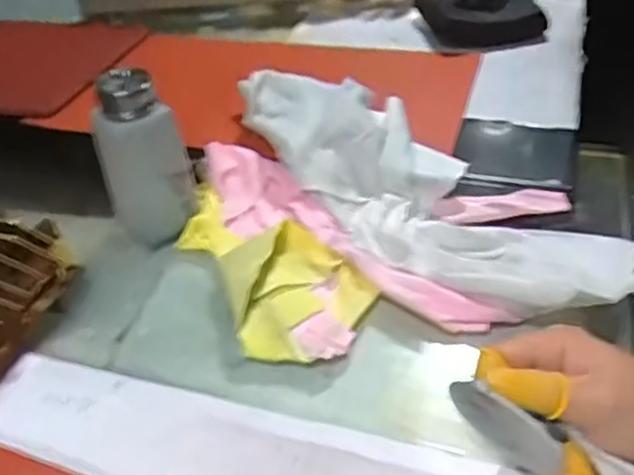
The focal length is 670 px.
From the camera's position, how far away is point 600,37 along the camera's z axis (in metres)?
0.733

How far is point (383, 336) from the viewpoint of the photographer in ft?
1.431

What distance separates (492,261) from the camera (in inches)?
18.51

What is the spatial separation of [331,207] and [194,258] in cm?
11.2

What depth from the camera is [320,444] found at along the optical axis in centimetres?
36.9

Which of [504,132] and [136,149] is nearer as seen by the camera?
[136,149]

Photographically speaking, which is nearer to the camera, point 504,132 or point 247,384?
point 247,384

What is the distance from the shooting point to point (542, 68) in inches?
24.82

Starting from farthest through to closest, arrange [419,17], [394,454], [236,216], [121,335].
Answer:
[419,17]
[236,216]
[121,335]
[394,454]

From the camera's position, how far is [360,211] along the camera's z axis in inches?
20.20

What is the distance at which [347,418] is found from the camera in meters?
0.388

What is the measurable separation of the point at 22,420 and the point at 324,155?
0.283 meters

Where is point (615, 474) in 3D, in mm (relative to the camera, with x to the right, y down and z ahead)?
(136, 108, 304)

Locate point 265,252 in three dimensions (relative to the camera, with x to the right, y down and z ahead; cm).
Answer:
(-3.5, 1.0, 45.3)

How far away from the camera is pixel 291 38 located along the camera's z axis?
31.02 inches

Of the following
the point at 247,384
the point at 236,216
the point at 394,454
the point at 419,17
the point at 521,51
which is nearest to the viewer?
the point at 394,454

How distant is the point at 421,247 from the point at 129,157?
223 millimetres

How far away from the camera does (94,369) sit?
42.8 centimetres

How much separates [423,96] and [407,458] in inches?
18.84

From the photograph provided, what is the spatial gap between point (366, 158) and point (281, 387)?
0.196 m

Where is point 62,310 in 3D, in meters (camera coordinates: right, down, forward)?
(-0.179, 0.051, 0.470)

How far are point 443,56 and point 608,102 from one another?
1.069 feet
